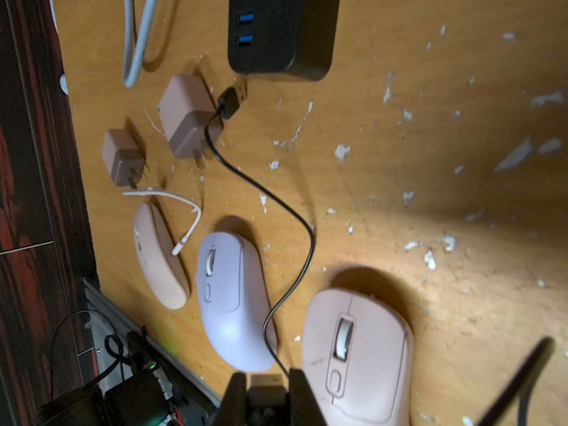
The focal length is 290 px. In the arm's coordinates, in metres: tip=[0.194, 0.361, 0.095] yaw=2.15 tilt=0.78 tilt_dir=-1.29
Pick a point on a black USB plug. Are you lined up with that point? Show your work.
Black USB plug: at (264, 395)
Where the gripper would land, going straight down: (371, 302)
Error right in the image ≈ 0.001 m
Error up in the image ≈ 0.004 m
Image right, in the arm's axes = (cos(yaw), sin(yaw)) = (cos(2.15), sin(2.15)) = (-0.547, 0.837)
Image up, in the arm's axes = (-sin(yaw), cos(yaw)) = (-0.837, -0.547)
Move = error right * image right + error up * image up = 0.001 * (-0.547, 0.837) + 0.004 * (-0.837, -0.547) = (-0.004, -0.001) m
Goal = tip + move = (0.194, 0.361) + (-0.004, -0.001) = (0.190, 0.360) m
Length of the move = sqrt((-0.004)^2 + (-0.001)^2) = 0.004 m
Lined up (within 0.02 m)? 0.004 < 0.02, so yes
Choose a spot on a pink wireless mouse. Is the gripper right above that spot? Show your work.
Pink wireless mouse: at (358, 382)
Where the gripper would land, going straight down: (371, 302)
Error right in the image ≈ 0.003 m
Error up in the image ≈ -0.034 m
Image right, in the arm's axes = (cos(yaw), sin(yaw)) = (cos(2.15), sin(2.15)) = (-0.547, 0.837)
Image up, in the arm's axes = (-sin(yaw), cos(yaw)) = (-0.837, -0.547)
Move = error right * image right + error up * image up = 0.003 * (-0.547, 0.837) + (-0.034) * (-0.837, -0.547) = (0.027, 0.021) m
Goal = tip + move = (0.194, 0.361) + (0.027, 0.021) = (0.221, 0.382) m
Length of the move = sqrt(0.027^2 + 0.021^2) = 0.034 m
Lined up (within 0.02 m)? 0.034 >= 0.02, so no
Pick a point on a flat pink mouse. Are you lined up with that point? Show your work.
Flat pink mouse: at (159, 260)
Where the gripper would land, going straight down: (371, 302)
Error right in the image ≈ -0.209 m
Error up in the image ≈ -0.036 m (measured parallel to the ground, though from here the point appears above the landing spot)
Image right, in the arm's axes = (cos(yaw), sin(yaw)) = (cos(2.15), sin(2.15)) = (-0.547, 0.837)
Image up, in the arm's axes = (-sin(yaw), cos(yaw)) = (-0.837, -0.547)
Move = error right * image right + error up * image up = -0.209 * (-0.547, 0.837) + (-0.036) * (-0.837, -0.547) = (0.144, -0.155) m
Goal = tip + move = (0.194, 0.361) + (0.144, -0.155) = (0.338, 0.206) m
Length of the move = sqrt(0.144^2 + (-0.155)^2) = 0.212 m
Lined up (within 0.02 m)? 0.212 >= 0.02, so no
